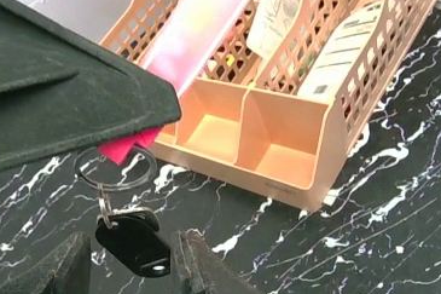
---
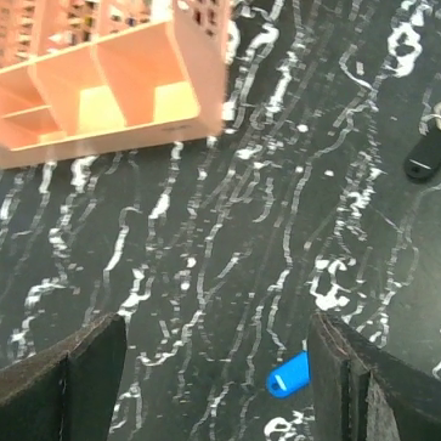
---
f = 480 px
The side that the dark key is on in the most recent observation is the right.
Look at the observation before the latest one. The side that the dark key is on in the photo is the left.
